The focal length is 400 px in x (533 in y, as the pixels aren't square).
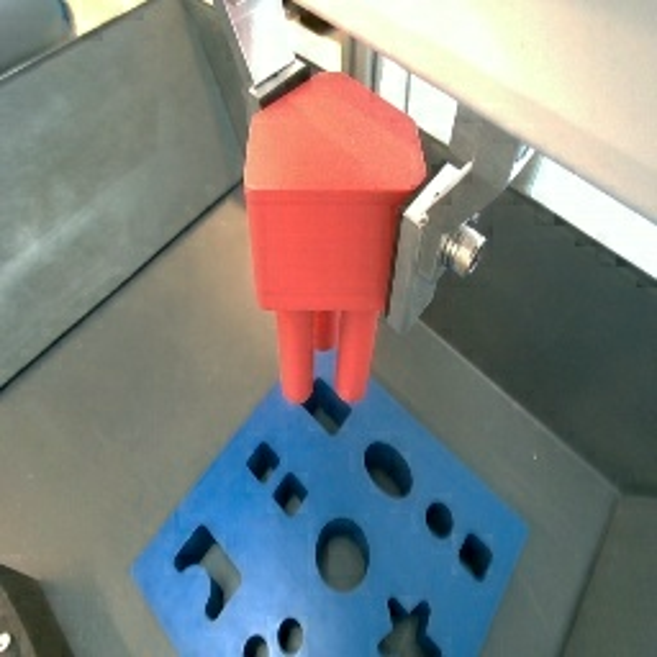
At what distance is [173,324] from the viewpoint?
47.8cm

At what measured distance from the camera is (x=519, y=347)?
0.390m

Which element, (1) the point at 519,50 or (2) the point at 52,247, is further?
(2) the point at 52,247

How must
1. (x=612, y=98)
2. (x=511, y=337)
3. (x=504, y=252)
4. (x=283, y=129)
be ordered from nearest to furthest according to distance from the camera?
1. (x=612, y=98)
2. (x=283, y=129)
3. (x=504, y=252)
4. (x=511, y=337)

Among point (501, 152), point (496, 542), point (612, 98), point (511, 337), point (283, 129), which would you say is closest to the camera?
point (612, 98)

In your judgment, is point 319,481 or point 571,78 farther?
point 319,481

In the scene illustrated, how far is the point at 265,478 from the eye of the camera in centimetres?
38.3

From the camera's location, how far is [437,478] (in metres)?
0.343

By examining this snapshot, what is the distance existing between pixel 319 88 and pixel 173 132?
45.2 cm

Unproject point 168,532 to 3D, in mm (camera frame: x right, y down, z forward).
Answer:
(-125, 125, 326)

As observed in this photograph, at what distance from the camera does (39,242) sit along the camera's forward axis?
448 mm

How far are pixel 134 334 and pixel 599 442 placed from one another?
49.9cm

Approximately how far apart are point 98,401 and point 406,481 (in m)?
0.331

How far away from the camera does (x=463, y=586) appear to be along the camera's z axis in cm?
30.6

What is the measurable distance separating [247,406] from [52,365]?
0.760 ft

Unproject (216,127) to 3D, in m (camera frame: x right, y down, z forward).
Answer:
(-0.144, -0.209, 0.552)

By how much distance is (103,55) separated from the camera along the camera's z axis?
1.490 ft

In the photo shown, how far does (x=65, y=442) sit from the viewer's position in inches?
16.29

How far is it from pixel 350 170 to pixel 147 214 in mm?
469

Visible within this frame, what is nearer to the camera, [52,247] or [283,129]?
[283,129]

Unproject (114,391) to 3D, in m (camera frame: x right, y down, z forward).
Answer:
(-0.228, 0.052, 0.439)

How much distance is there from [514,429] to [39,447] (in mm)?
493

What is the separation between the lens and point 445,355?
455 millimetres
